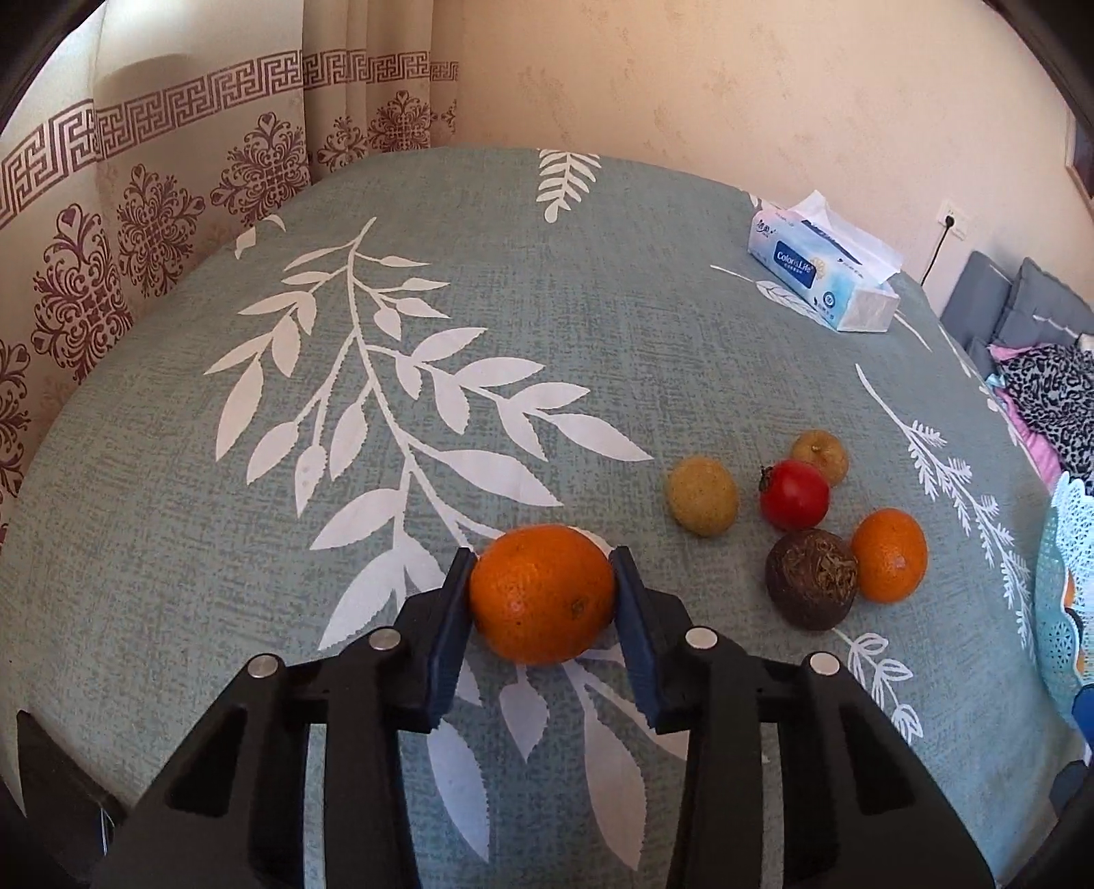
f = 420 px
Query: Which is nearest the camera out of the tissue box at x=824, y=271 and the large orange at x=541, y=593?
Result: It looks like the large orange is nearer.
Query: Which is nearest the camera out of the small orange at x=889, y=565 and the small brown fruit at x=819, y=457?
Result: It looks like the small orange is nearer.
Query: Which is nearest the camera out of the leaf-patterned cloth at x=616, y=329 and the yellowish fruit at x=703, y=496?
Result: It looks like the yellowish fruit is nearer.
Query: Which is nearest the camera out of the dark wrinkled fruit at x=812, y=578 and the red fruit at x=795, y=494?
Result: It looks like the dark wrinkled fruit is nearer.
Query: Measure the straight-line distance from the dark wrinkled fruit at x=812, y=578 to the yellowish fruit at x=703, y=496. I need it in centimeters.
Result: The distance is about 4.9 centimeters.
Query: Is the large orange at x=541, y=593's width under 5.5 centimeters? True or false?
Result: true
